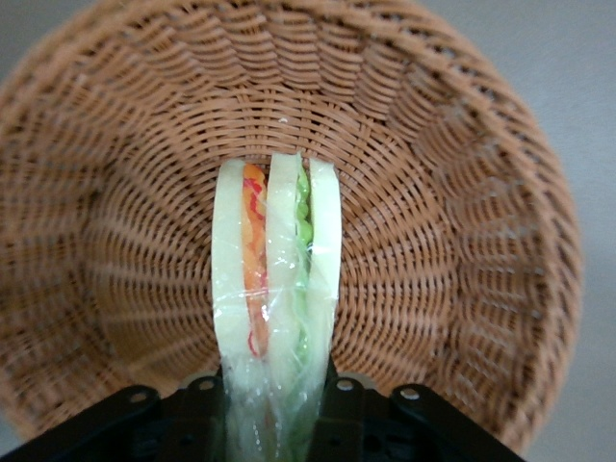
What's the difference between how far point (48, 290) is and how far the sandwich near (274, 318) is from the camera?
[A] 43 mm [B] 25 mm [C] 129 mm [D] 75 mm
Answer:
[D] 75 mm
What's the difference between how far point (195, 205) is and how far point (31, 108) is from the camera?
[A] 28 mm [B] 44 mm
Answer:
[B] 44 mm
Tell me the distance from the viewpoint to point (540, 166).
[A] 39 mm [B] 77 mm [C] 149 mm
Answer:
[C] 149 mm
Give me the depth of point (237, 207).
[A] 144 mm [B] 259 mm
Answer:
[A] 144 mm
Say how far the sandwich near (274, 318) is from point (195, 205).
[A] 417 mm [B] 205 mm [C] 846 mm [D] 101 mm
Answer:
[D] 101 mm
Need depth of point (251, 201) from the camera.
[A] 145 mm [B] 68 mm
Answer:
[A] 145 mm
